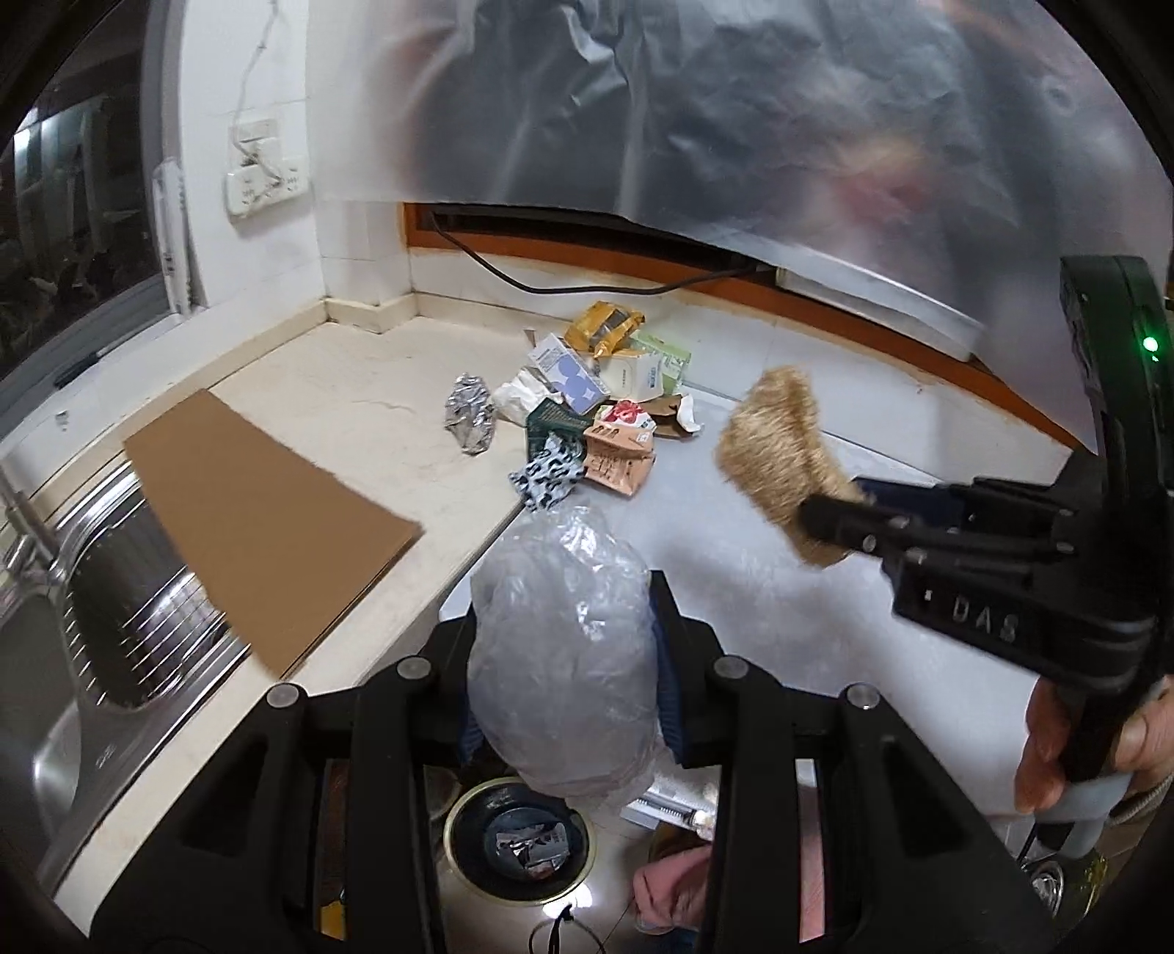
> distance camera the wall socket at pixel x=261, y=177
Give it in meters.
0.45 m.
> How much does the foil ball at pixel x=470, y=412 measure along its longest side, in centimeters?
7 cm.
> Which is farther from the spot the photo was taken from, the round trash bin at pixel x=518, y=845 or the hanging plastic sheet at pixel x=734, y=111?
The round trash bin.
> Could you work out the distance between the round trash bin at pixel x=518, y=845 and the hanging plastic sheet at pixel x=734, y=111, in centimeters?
105 cm.
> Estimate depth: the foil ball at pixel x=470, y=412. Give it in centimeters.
40 cm.
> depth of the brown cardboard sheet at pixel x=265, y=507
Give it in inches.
13 in.
